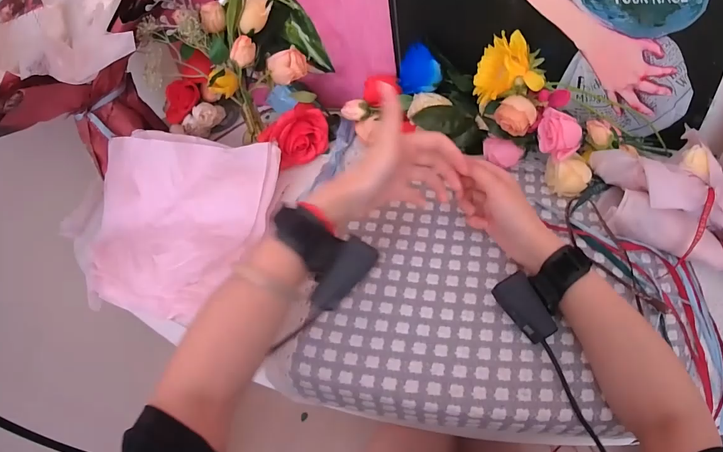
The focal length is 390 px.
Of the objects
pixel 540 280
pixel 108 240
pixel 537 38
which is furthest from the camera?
pixel 108 240

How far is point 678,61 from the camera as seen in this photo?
0.333 meters

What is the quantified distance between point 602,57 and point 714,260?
28.9 centimetres

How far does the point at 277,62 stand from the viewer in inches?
16.34

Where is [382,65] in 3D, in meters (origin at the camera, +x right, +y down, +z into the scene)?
(0.026, -0.219, 0.499)

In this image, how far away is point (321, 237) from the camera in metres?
0.326

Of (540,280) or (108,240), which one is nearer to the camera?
(540,280)

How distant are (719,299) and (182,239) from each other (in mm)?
651

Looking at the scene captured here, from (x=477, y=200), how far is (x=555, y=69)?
207 mm

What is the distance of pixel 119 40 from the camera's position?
0.329 meters

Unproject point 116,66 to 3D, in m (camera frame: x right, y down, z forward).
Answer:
(-0.340, -0.201, 0.412)

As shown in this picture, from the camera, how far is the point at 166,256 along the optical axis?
438 millimetres

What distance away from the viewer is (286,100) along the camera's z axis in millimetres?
533

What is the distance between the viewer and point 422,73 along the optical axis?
44.7cm

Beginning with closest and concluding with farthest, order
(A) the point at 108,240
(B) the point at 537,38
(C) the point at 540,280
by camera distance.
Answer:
(C) the point at 540,280 → (B) the point at 537,38 → (A) the point at 108,240

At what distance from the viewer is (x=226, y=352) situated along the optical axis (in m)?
0.289

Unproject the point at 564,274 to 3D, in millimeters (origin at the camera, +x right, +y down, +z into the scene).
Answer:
(179, 47, 310)

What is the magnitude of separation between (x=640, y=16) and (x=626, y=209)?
23.6cm

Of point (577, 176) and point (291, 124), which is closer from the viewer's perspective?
point (577, 176)

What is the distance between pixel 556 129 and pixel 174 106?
52.5 cm

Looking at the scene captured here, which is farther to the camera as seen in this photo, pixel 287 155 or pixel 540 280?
pixel 287 155

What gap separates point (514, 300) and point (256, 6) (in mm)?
442

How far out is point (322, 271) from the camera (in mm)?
327
